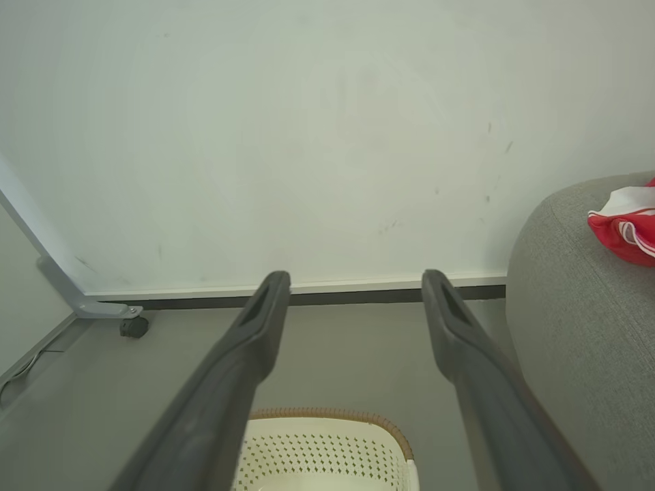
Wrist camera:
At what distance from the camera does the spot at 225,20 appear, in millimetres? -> 550 millimetres
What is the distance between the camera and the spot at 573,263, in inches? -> 12.6 inches
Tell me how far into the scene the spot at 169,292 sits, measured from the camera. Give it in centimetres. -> 91.8 centimetres
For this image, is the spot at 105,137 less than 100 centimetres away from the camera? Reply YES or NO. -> YES
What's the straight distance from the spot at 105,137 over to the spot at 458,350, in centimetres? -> 83.2 centimetres
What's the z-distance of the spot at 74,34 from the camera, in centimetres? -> 62.1 centimetres
